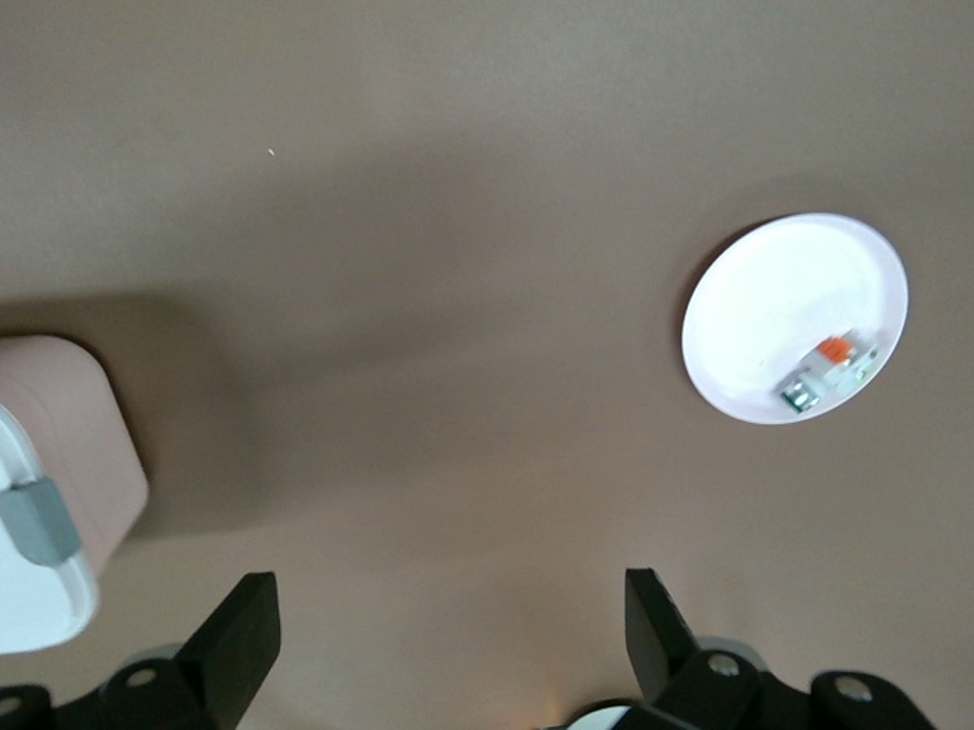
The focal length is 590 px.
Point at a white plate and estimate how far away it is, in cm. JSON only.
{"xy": [810, 277], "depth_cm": 48.9}
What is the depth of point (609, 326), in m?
0.511
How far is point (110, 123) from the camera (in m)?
0.444
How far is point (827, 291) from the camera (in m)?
0.494
